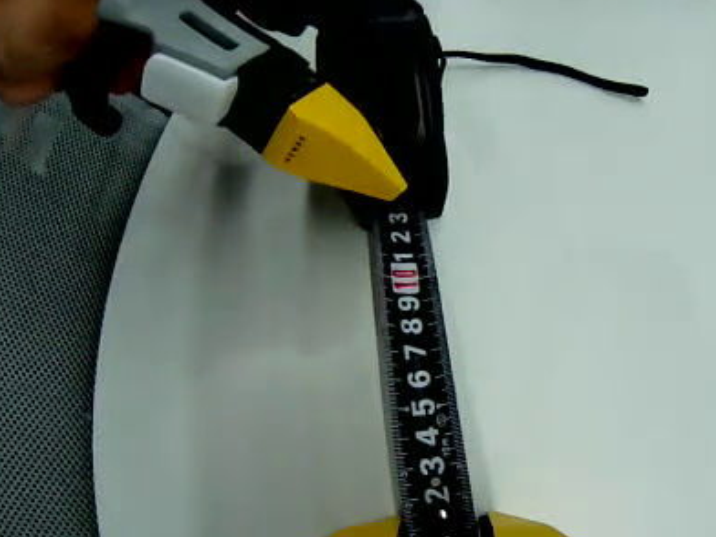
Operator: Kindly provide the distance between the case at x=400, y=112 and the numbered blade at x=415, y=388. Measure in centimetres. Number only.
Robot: 9.5
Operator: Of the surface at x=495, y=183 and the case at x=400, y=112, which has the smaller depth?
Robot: case at x=400, y=112
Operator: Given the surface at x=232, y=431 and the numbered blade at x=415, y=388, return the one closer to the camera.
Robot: numbered blade at x=415, y=388
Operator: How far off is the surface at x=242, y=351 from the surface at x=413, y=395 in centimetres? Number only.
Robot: 8.1
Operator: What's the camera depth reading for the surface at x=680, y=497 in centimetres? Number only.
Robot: 8.6
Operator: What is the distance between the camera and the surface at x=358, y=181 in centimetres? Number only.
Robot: 12.7
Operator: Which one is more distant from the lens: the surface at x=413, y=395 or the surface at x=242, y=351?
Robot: surface at x=242, y=351
